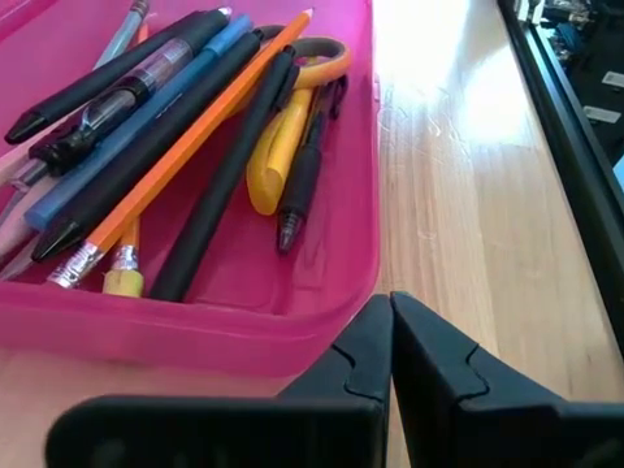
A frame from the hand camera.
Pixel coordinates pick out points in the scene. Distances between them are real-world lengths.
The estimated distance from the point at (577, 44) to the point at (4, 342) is 54 cm.
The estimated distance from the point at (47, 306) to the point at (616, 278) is 20 cm.
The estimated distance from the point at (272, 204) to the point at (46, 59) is 15 cm.
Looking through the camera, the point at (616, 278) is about 16 cm away.
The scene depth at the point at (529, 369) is 14 cm.
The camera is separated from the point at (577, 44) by 43 cm.
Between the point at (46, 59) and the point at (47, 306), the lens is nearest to the point at (47, 306).
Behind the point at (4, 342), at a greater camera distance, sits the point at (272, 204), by 4 cm.
